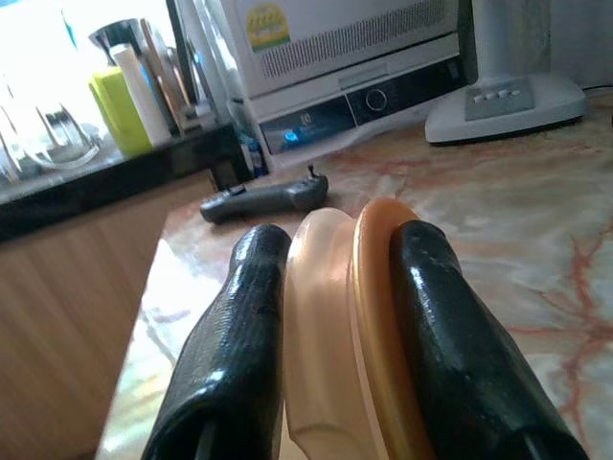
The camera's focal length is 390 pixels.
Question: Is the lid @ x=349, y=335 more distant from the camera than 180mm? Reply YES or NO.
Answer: NO

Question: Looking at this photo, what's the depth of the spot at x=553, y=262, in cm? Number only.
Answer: 23.6

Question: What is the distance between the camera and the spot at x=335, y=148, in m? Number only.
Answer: 0.718

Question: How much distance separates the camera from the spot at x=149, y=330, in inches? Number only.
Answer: 12.6

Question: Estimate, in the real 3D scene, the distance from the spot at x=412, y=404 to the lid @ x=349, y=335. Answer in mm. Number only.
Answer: 19

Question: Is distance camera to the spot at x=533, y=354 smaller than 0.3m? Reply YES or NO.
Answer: YES

